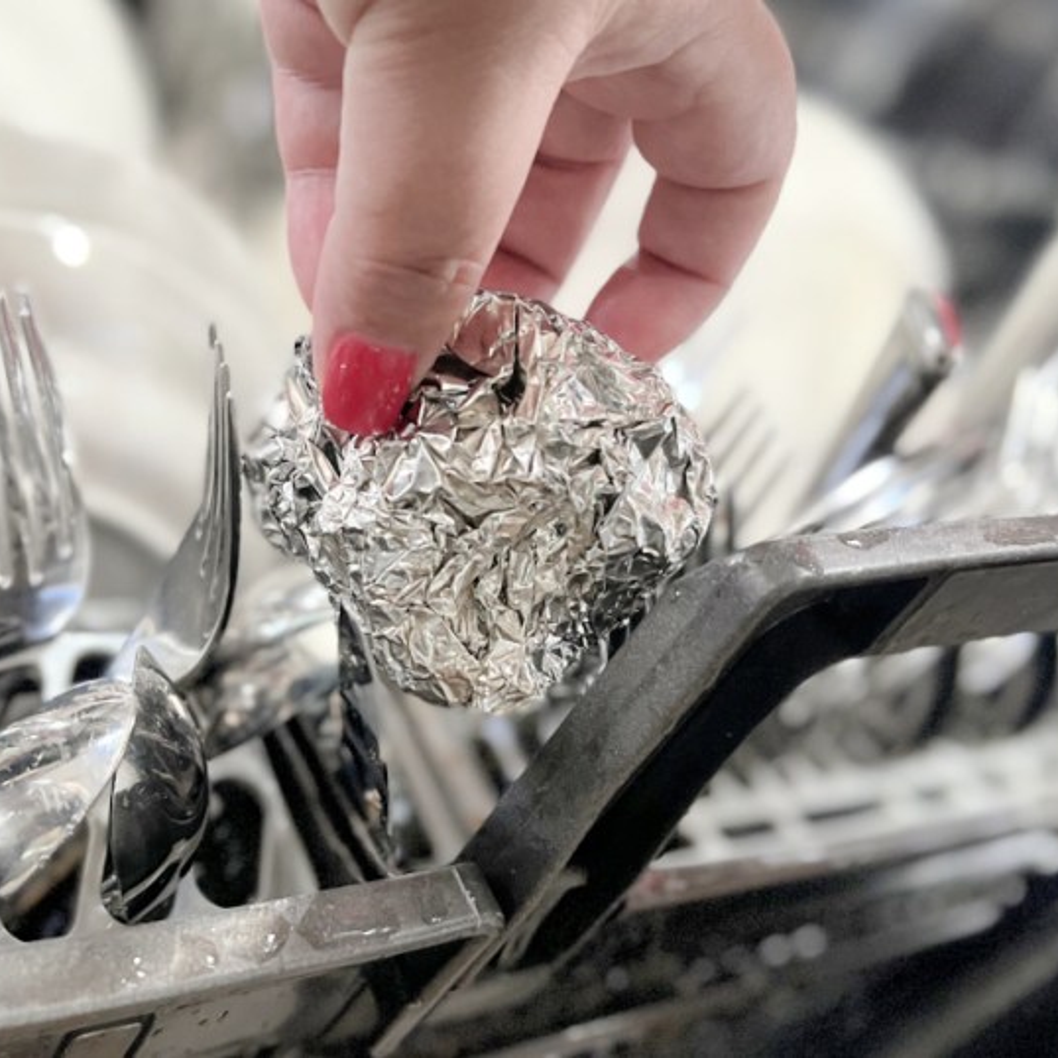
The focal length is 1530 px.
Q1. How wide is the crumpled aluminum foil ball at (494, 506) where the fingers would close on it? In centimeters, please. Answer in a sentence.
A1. I'd estimate 6.3 centimetres.

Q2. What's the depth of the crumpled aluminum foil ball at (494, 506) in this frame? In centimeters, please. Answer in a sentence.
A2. The depth is 23.1 centimetres.

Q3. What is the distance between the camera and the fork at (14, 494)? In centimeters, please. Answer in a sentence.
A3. The camera is 27.7 centimetres from the fork at (14, 494).

